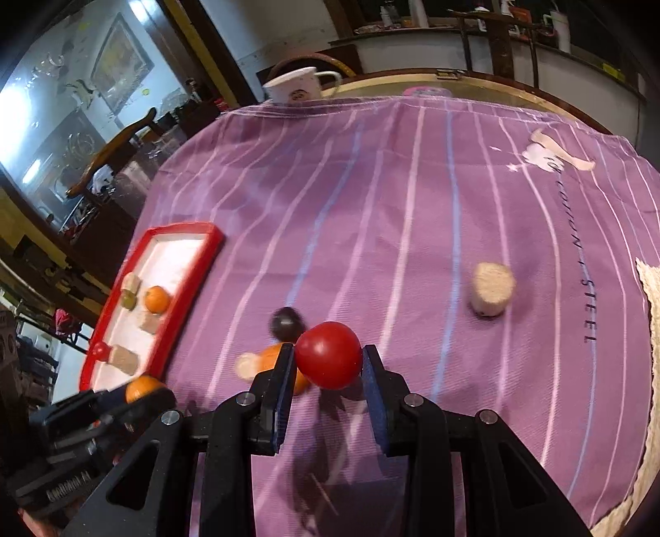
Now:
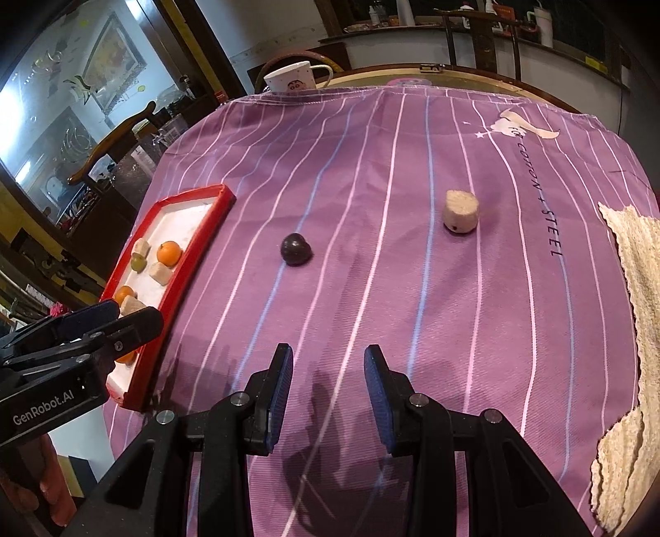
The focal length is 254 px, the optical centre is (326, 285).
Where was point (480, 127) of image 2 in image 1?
[512, 156]
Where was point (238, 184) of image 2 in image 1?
[229, 218]
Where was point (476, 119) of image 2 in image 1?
[505, 144]
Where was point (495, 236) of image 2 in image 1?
[527, 326]
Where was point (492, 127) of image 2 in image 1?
[525, 156]
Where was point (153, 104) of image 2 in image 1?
[154, 111]
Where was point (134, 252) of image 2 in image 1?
[124, 288]
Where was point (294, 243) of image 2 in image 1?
[284, 321]
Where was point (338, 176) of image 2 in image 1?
[342, 221]
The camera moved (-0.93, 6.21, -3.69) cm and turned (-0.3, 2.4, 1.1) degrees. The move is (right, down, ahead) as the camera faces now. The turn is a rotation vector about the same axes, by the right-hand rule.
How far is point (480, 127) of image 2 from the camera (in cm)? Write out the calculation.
Same point in image 1: (512, 156)
Lens distortion: too large to triangulate
Estimated depth: about 25.3 cm
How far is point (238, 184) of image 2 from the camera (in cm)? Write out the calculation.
Same point in image 1: (229, 218)
Lens distortion: too large to triangulate
Estimated depth: about 32.9 cm
